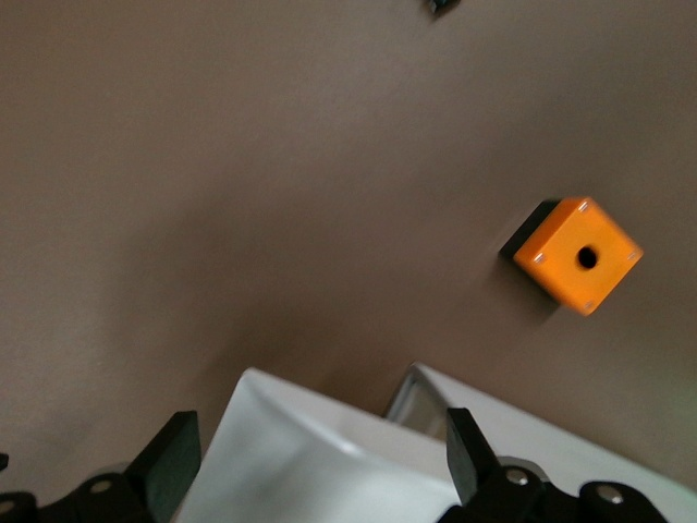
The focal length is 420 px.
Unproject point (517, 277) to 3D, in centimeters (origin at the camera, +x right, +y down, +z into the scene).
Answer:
(16.9, 1.4, 42.5)

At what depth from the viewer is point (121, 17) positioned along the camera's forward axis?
35.6 cm

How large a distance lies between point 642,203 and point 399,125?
0.27 metres

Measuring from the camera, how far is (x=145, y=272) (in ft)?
1.27

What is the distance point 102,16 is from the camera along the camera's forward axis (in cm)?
35.4

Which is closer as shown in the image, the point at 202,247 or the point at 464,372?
the point at 202,247

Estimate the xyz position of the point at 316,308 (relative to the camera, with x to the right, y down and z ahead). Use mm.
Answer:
(-33, 44, 408)

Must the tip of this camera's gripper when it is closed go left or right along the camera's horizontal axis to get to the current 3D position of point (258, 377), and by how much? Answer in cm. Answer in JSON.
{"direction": "left", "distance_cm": 4.4}

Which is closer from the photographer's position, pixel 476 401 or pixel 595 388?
pixel 476 401

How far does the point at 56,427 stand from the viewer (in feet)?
1.30

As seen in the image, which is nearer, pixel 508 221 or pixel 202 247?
pixel 202 247

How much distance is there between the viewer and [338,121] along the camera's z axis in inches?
15.24

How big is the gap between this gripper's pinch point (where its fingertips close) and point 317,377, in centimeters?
26.0

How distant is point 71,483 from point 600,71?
0.65m

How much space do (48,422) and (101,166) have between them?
246 millimetres

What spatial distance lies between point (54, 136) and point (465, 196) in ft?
1.23

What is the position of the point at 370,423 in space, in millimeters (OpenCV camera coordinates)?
(12, 99, 261)

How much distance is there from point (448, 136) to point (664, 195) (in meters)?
0.24

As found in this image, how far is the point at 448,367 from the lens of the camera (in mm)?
431

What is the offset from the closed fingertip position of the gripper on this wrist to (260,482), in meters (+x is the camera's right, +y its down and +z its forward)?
(-0.044, 0.072, 0.089)

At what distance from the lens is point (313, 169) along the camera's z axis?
39.0cm

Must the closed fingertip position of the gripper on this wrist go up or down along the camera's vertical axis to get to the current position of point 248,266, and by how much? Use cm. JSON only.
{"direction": "up", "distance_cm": 5.7}

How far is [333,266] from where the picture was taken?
405 millimetres

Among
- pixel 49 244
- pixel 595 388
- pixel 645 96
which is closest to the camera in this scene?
pixel 49 244

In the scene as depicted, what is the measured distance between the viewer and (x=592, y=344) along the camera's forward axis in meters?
0.45

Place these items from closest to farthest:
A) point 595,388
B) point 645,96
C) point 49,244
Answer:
point 49,244 → point 645,96 → point 595,388

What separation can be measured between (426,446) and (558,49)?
0.38 metres
